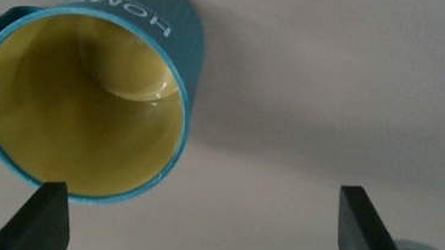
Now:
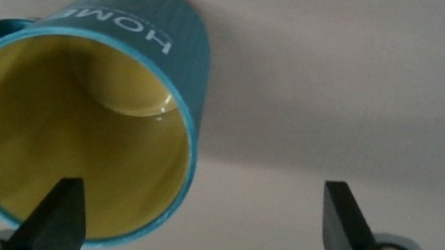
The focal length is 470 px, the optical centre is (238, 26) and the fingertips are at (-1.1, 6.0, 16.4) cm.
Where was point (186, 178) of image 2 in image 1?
[178, 148]
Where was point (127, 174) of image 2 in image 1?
[125, 147]
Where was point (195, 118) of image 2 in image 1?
[189, 98]
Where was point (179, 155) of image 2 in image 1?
[172, 131]
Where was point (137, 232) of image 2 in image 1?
[133, 192]
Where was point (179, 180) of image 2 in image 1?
[172, 149]
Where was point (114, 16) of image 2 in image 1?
[123, 2]
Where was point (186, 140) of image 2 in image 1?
[180, 116]
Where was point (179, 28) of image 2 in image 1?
[178, 17]
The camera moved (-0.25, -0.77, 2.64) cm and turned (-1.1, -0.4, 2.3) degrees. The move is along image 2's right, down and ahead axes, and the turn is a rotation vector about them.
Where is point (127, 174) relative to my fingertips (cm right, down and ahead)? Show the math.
Same point in image 1: (125, 147)
Lens distortion: small
Without the rotation = (125, 147) rotated by (1.1, 0.4, -2.3) degrees = (134, 142)
Parallax in y = 142 − 174 = -32 px
Pixels from centre = 142 − 26 = 116 px
Depth = (focal length × move down − pixels from centre × move ahead) / parallax = (470 × (-0.77) − 116 × 2.64) / (-32) = (-361.9 − 306.24) / (-32) = -668.14 / (-32) = 20.9 cm
Right of the camera = (x − centre x) × depth / focal length = (127 − 238) × 20.9 / 470 = -4.9 cm
Down from the camera = (y − centre y) × depth / focal length = (174 − 26) × 20.9 / 470 = 6.6 cm
From the fingertips = (right, down, depth) − fingertips = (-4.9, 6.6, 20.9) − (-1.1, 6.0, 16.4) = (-3.8, 0.6, 4.5) cm
If I closed now, would that point be between the fingertips? no
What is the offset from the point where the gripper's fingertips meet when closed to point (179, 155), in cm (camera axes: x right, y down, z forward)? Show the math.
Same point in image 1: (172, 131)
Lens distortion: small
Without the rotation = (172, 131) rotated by (1.1, 0.4, -2.3) degrees = (180, 124)
Parallax in y = 124 − 155 = -31 px
Pixels from centre = 124 − 26 = 98 px
Depth = (focal length × move down − pixels from centre × move ahead) / parallax = (470 × (-0.77) − 98 × 2.64) / (-31) = (-361.9 − 258.72) / (-31) = -620.62 / (-31) = 20.0 cm
Right of the camera = (x − centre x) × depth / focal length = (179 − 238) × 20.0 / 470 = -2.5 cm
Down from the camera = (y − centre y) × depth / focal length = (155 − 26) × 20.0 / 470 = 5.5 cm
From the fingertips = (right, down, depth) − fingertips = (-2.5, 5.5, 20.0) − (-1.1, 6.0, 16.4) = (-1.4, -0.5, 3.6) cm
If I closed now, would that point be between the fingertips? no
